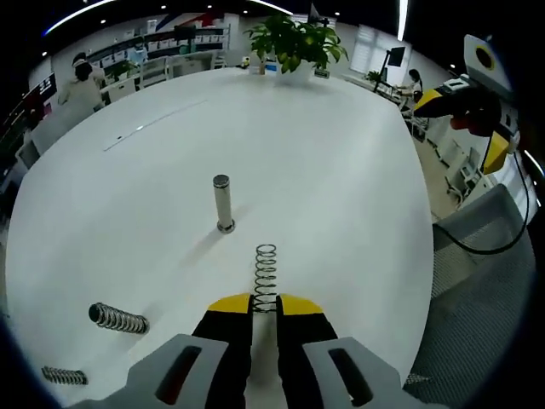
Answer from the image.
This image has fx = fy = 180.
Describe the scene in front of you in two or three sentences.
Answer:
A large white table holds a few small metal parts, with a leafy green plant at its far edge. Your black, grey and yellow gripper is at the bottom of the view, and another gripper with similar colours is at the upper right. Behind the table is an office-like room with people, chairs and shelves.
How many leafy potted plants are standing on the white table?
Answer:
There is one leafy potted plant on the table.
How far is the pin at column 222, row 202 away from the spring at column 265, row 273 (inches)?
Answer:
3
Could you estimate how far the spring at column 265, row 273 is from the camera (inches)?
Answer:
6
Which object lies further away from the lens, pixel column 342, row 92 or the pin at column 222, row 202?
Answer:
pixel column 342, row 92
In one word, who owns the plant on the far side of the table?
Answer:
Unknown
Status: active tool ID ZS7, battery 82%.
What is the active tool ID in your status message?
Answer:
It is ZS7.
I want to know how far pixel column 304, row 160 is from pixel column 388, row 234. Measure in inches.
Answer:
6
